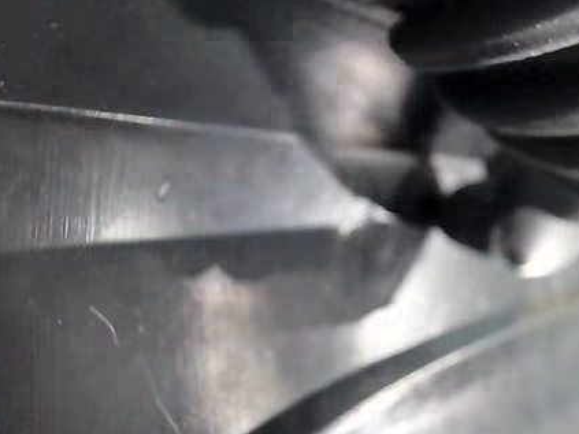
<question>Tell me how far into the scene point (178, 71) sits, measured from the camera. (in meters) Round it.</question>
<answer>0.09 meters</answer>
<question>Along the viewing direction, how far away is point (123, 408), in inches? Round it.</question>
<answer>3 inches</answer>
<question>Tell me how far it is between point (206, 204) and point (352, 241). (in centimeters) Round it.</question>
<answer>4 centimeters</answer>
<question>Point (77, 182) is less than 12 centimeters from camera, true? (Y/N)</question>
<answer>Y</answer>
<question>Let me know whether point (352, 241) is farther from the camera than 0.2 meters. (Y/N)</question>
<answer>N</answer>
